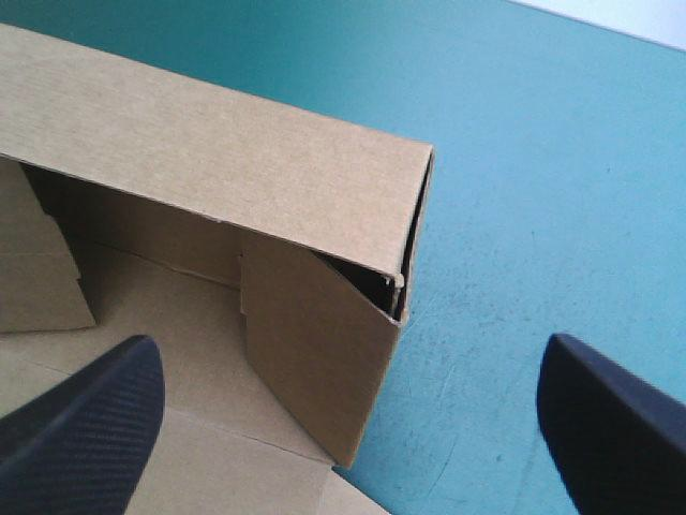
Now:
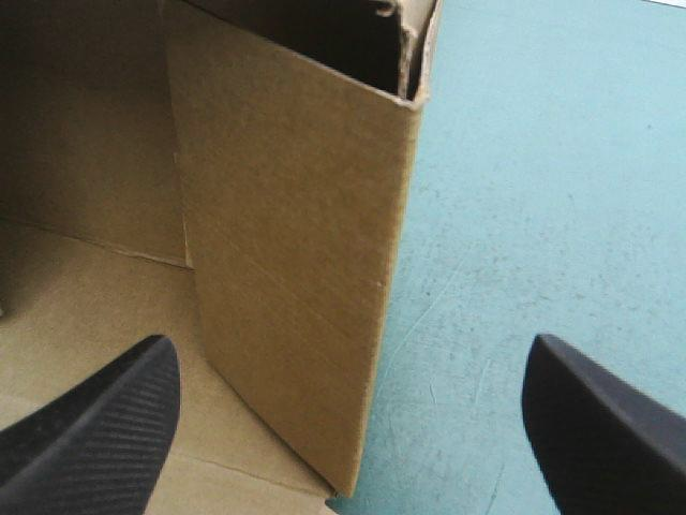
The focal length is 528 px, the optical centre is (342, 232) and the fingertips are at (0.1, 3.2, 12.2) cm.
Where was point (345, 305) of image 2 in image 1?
[353, 384]
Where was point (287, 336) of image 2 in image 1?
[313, 380]
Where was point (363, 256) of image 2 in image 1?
[367, 370]
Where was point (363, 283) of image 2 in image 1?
[365, 381]
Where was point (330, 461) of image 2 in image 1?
[336, 449]
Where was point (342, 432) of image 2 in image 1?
[344, 438]
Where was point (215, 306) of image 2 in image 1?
[262, 341]
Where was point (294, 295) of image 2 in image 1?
[320, 364]
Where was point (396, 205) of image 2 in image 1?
[386, 356]
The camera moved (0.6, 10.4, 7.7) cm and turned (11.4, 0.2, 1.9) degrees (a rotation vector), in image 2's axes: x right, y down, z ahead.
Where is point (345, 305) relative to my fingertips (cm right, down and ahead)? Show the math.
Match in image 1: (353, 384)
Lens distortion: small
With the camera's turn undone = (353, 384) rotated by (-11.4, -0.2, -1.9) degrees = (359, 506)
Shift in y = 506 - 305 = 201 px
Pixels from centre = 506 - 232 = 274 px
Depth = (focal length * move down - pixels from centre * move ahead) / shift = (528 * 10.4 - 274 * 7.7) / 201 = (5491.2 - 2109.8) / 201 = 3381.4 / 201 = 16.8 cm
Right of the camera = (x - centre x) * depth / focal length = (345 - 342) * 16.8 / 528 = 0.1 cm
Down from the camera = (y - centre y) * depth / focal length = (305 - 232) * 16.8 / 528 = 2.3 cm
Offset = (right, down, depth) - fingertips = (0.1, 2.3, 16.8) - (0.1, 3.2, 12.2) = (0.0, -0.9, 4.6) cm
If I closed now, would that point be between the fingertips? no
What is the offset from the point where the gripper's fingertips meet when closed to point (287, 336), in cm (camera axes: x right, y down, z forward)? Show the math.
Match in image 1: (313, 380)
Lens distortion: small
With the camera's turn undone = (313, 380) rotated by (-11.4, -0.2, -1.9) degrees = (316, 503)
Shift in y = 503 - 336 = 167 px
Pixels from centre = 503 - 232 = 271 px
Depth = (focal length * move down - pixels from centre * move ahead) / shift = (528 * 10.4 - 271 * 7.7) / 167 = (5491.2 - 2086.7) / 167 = 3404.5 / 167 = 20.4 cm
Right of the camera = (x - centre x) * depth / focal length = (287 - 342) * 20.4 / 528 = -2.1 cm
Down from the camera = (y - centre y) * depth / focal length = (336 - 232) * 20.4 / 528 = 4.0 cm
Offset = (right, down, depth) - fingertips = (-2.1, 4.0, 20.4) - (0.1, 3.2, 12.2) = (-2.2, 0.8, 8.2) cm
If I closed now, would that point be between the fingertips? no
